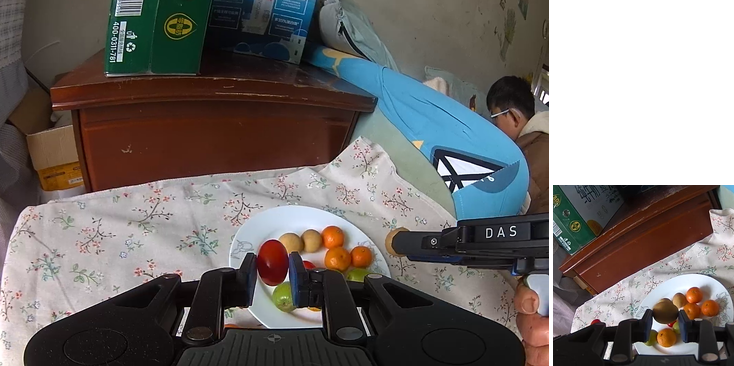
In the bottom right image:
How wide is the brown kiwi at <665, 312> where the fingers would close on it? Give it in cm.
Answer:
Close to 2.3 centimetres.
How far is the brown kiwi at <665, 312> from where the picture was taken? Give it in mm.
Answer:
Looks like 138 millimetres.
